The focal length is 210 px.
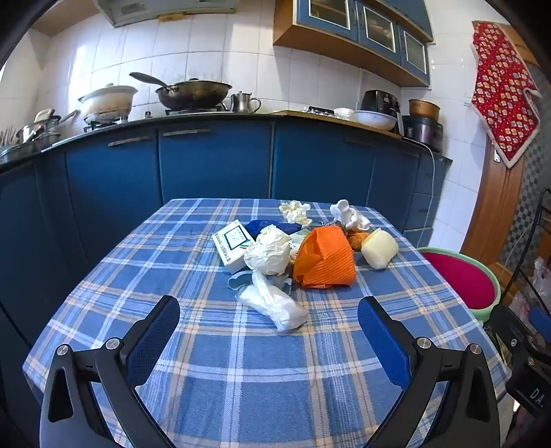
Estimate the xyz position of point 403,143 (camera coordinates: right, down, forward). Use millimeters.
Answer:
(652, -450, 824)

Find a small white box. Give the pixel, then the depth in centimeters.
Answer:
(231,246), 28.9 centimeters

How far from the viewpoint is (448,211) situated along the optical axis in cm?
107.7

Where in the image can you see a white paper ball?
(269, 250)

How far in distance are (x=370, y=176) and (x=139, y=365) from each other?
3.239 ft

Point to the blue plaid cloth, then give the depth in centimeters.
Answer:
[241, 362], 16.0 centimeters

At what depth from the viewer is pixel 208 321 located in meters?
0.199

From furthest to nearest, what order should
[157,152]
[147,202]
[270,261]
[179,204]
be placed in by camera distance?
[147,202], [157,152], [179,204], [270,261]

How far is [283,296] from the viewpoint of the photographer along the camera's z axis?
0.664 feet

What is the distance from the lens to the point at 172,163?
60.1 centimetres

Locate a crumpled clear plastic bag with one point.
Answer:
(276, 305)

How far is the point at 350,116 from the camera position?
0.906 metres

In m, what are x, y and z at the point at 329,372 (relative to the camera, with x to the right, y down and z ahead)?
(0.051, 0.117, 0.150)

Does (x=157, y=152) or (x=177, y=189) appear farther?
(x=177, y=189)

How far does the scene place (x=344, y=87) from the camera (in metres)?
1.093

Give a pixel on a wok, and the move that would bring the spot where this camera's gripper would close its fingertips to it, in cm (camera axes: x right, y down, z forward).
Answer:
(193,91), offset (-29.4, -58.3, 50.6)

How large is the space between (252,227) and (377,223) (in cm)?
30.2

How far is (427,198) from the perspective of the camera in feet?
3.493

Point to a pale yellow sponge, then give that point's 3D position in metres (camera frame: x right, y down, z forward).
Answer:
(379, 248), at (0.163, 0.020, 0.288)

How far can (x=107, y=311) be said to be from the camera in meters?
0.185

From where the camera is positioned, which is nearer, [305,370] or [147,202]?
[305,370]

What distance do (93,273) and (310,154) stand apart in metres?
0.733

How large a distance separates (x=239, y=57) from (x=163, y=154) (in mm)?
805
